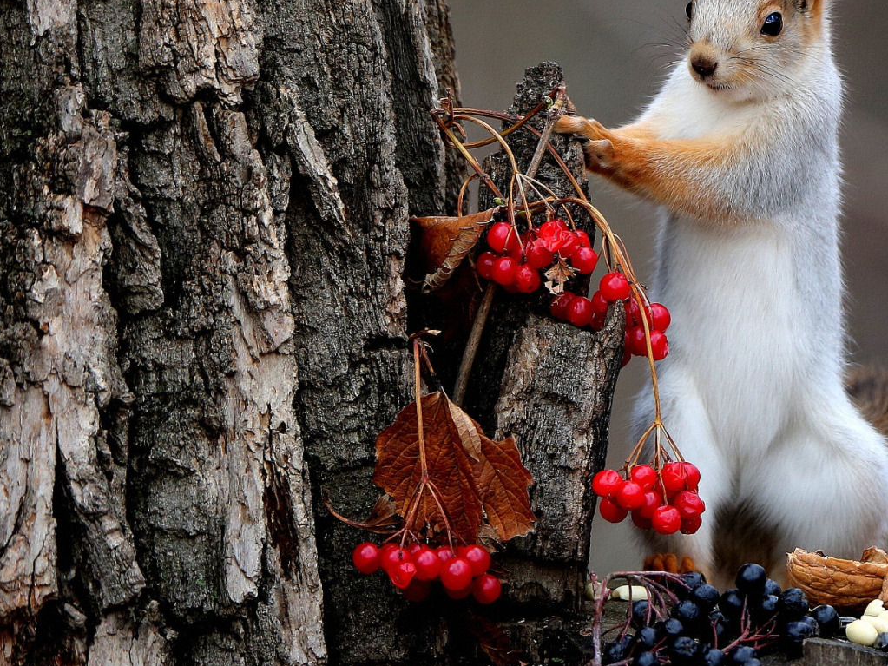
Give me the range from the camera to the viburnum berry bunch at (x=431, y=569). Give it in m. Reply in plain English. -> The camera sees the viburnum berry bunch at (x=431, y=569) at a depth of 0.482 m.
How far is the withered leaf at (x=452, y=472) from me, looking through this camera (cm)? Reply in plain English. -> The distance between the lens and the withered leaf at (x=452, y=472) is 49.6 cm.
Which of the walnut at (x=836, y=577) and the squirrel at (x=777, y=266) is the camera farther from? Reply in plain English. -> Between the walnut at (x=836, y=577) and the squirrel at (x=777, y=266), the object deeper in the scene is the squirrel.
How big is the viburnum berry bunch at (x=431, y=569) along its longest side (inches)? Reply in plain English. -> The longest side of the viburnum berry bunch at (x=431, y=569) is approximately 1.6 in.
